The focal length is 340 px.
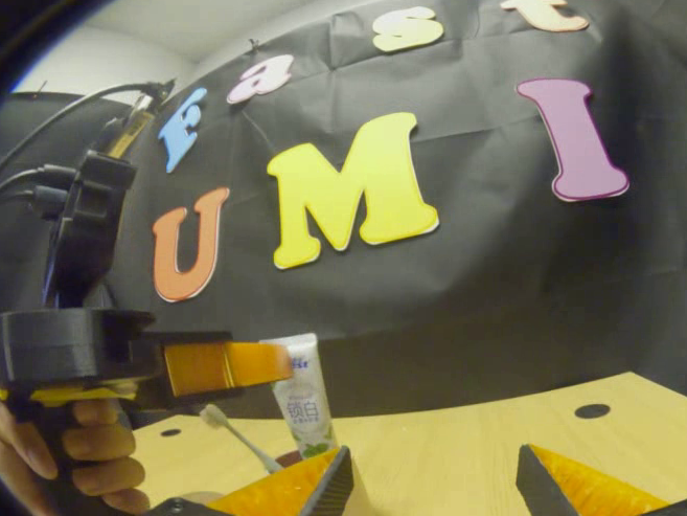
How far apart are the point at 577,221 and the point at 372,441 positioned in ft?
1.76

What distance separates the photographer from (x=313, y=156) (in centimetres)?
72.9

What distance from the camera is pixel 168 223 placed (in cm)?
91.6

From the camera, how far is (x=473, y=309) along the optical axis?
522 mm

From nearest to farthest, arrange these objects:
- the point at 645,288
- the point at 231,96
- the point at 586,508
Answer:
the point at 586,508, the point at 645,288, the point at 231,96

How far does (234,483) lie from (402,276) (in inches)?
18.61

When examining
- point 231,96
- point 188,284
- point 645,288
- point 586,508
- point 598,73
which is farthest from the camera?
point 231,96

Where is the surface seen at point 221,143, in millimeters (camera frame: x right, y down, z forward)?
(-382, -386, 898)

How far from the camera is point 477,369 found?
0.51 metres

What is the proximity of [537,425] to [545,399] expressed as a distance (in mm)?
109

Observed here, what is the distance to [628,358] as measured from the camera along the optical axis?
0.39 meters

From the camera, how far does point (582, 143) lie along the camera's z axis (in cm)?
45.3

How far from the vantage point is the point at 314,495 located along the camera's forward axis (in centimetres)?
8.9

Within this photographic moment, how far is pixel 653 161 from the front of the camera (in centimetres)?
39.6

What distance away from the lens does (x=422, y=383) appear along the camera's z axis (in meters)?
0.55

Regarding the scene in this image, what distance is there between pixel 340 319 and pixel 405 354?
0.468ft

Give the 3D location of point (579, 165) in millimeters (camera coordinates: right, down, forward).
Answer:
(387, -202, 453)

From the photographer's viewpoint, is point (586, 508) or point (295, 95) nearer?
point (586, 508)

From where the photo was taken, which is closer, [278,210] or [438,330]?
[438,330]

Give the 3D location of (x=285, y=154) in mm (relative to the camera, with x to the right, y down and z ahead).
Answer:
(-150, -280, 764)

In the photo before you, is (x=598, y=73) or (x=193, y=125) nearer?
(x=598, y=73)

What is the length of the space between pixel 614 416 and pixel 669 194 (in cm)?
46.3

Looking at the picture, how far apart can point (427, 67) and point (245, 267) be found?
68.5cm
